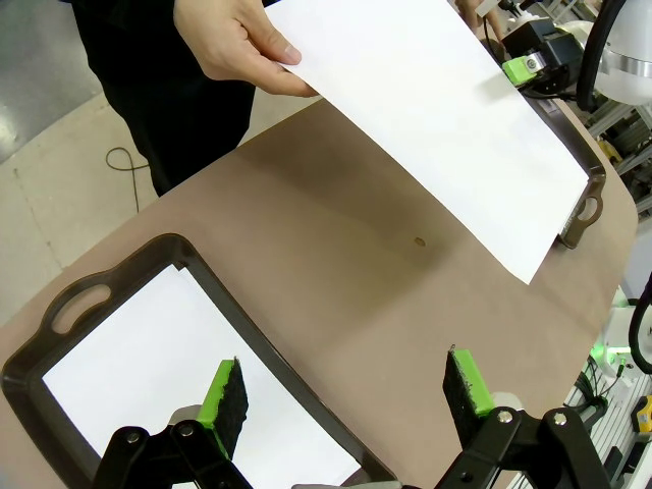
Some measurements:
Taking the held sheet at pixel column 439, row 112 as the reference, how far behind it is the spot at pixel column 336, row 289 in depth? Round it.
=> 13 cm
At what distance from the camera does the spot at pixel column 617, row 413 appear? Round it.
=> 66 cm
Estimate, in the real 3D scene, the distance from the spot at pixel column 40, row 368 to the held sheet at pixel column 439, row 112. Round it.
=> 49 cm
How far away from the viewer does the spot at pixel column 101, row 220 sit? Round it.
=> 121 cm
